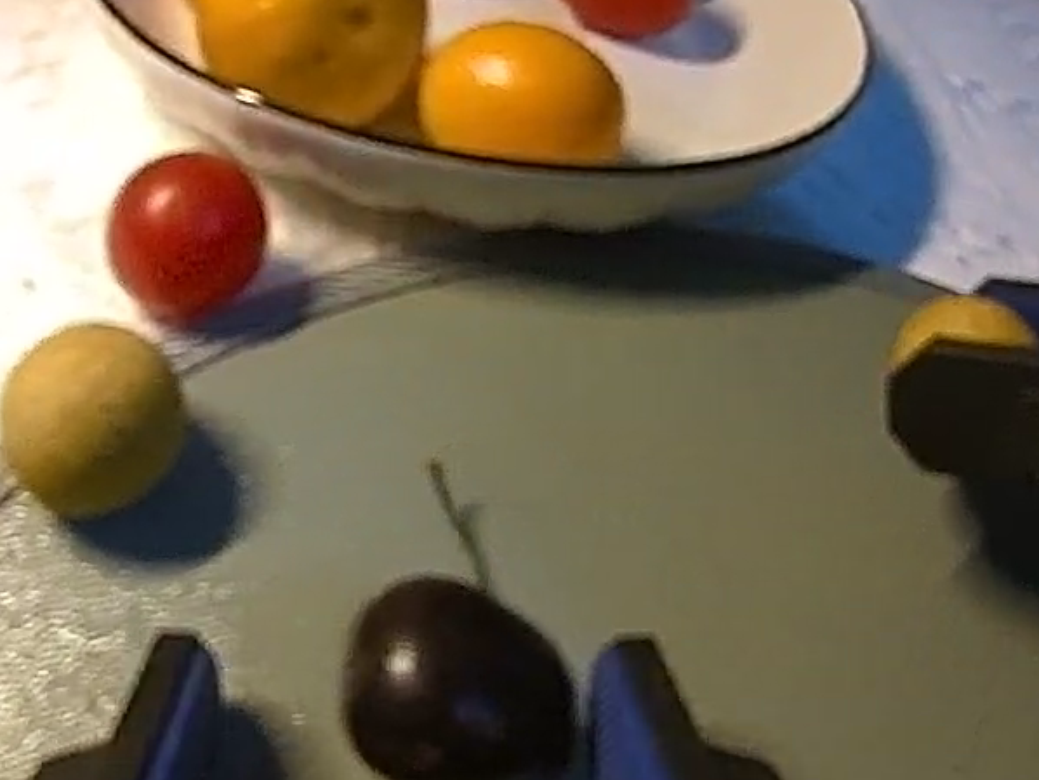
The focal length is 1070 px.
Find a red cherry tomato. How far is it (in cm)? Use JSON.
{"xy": [188, 233], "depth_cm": 16.1}
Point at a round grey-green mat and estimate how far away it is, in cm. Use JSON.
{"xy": [753, 497], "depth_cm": 16.2}
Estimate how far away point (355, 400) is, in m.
0.165
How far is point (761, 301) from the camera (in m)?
0.191
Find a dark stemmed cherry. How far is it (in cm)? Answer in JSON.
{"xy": [457, 711], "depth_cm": 10.8}
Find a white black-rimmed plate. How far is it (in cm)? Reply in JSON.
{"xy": [822, 46], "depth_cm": 22.2}
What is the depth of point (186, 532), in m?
0.146
